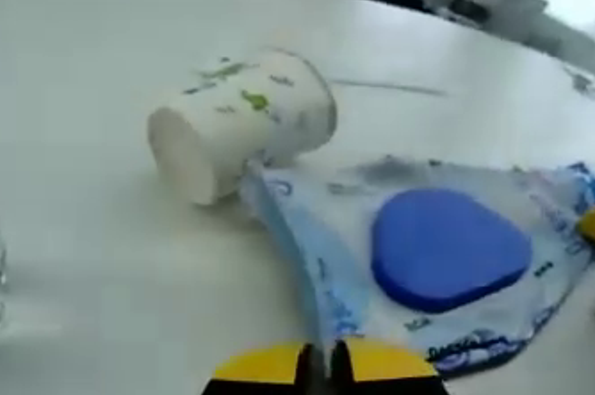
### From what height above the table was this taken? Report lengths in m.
Approximately 0.131 metres

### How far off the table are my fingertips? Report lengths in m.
Approximately 0.018 metres

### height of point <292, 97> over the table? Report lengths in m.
Approximately 0.054 metres

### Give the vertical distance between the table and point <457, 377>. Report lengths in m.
Approximately 0.000 metres

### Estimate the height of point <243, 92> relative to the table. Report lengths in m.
Approximately 0.057 metres

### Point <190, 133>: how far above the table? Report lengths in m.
Approximately 0.045 metres

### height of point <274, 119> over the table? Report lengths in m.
Approximately 0.047 metres

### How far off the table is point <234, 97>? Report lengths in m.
Approximately 0.056 metres

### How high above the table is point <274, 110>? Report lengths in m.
Approximately 0.051 metres

